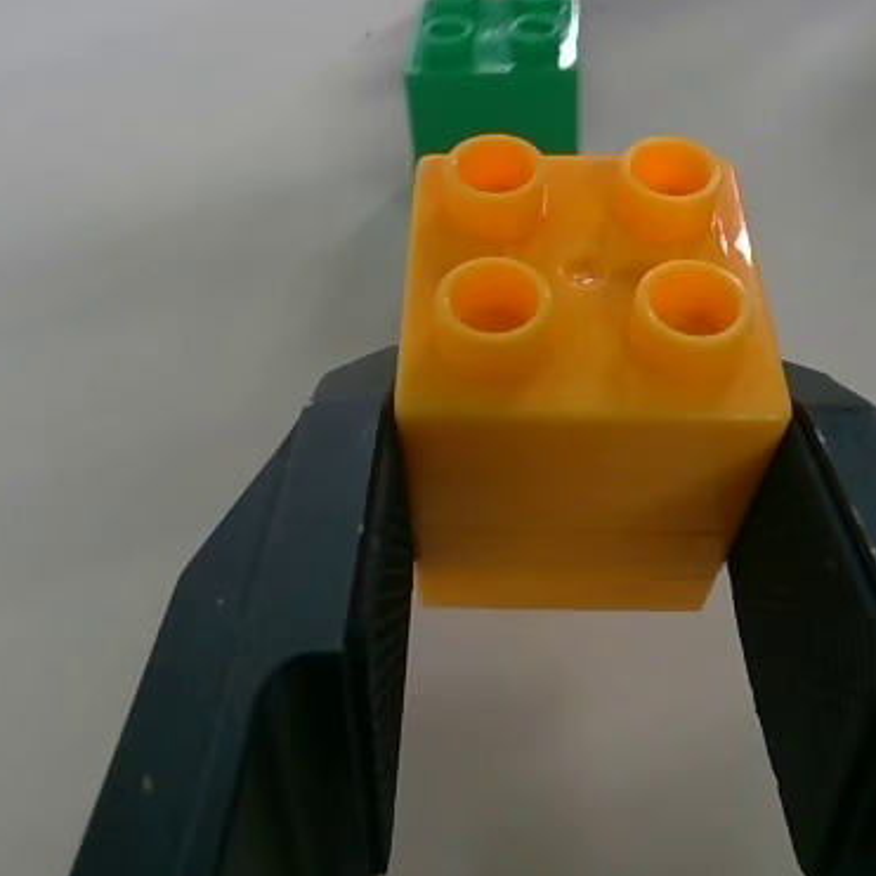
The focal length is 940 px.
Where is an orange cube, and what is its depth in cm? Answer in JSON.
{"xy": [596, 409], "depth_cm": 7.5}
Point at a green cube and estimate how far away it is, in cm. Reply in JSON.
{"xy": [494, 55], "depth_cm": 19.0}
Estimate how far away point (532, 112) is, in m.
0.19
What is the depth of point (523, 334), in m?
0.07
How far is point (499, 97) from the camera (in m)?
0.19
